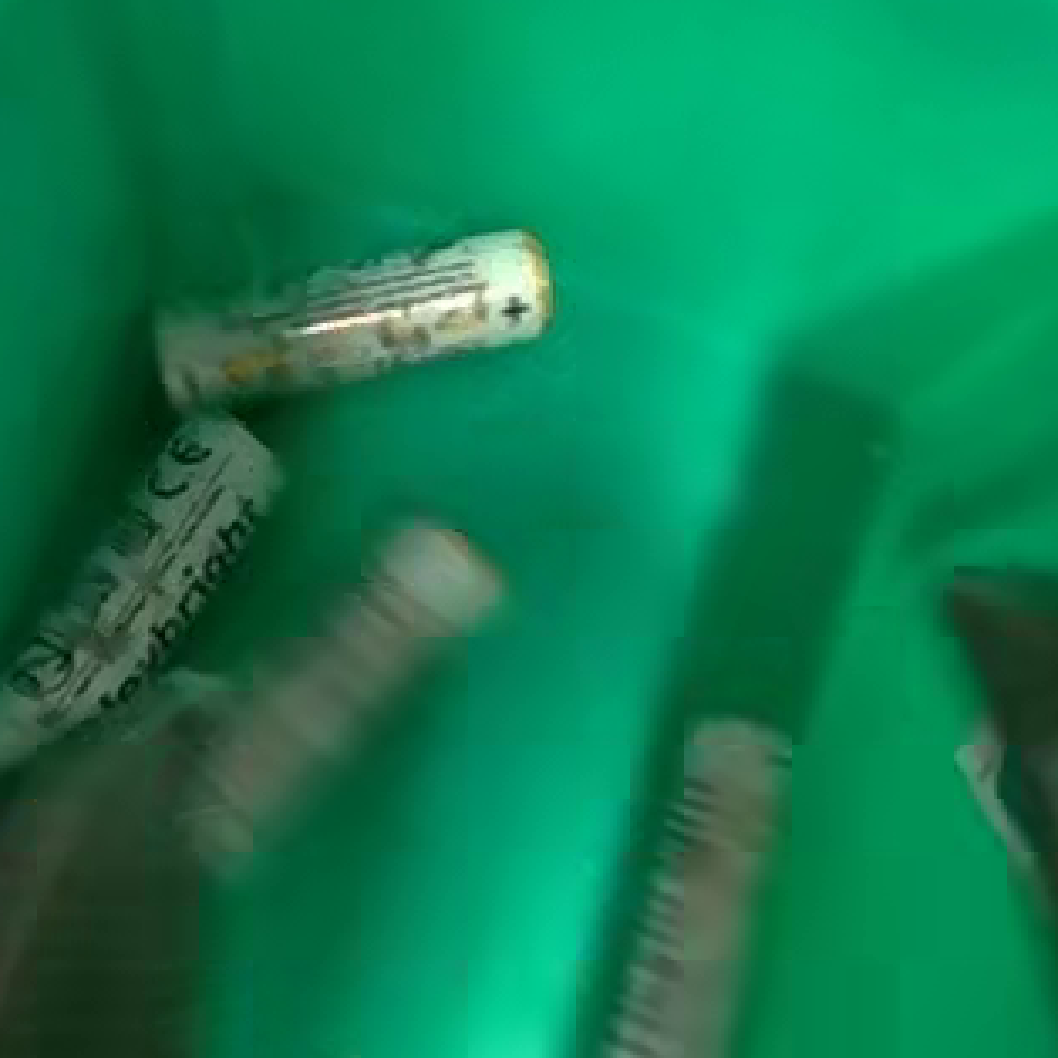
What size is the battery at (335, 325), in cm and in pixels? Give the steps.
Physical span ≈ 5.2 cm
Edge pixels: (164, 364), (549, 278)
Span in pixels = sqrt((549 - 164)^2 + (364 - 278)^2) = 394 px
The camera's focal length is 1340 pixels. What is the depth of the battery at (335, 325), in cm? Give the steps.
Depth = focal length * physical span / span in pixels = 1340 * 5.2 / 394 = 17.7 cm
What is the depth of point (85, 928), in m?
0.076
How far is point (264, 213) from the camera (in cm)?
18.5
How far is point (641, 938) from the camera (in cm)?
17.4
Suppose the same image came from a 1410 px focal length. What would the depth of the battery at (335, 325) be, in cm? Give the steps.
Depth = focal length * physical span / span in pixels = 1410 * 5.2 / 394 = 18.6 cm
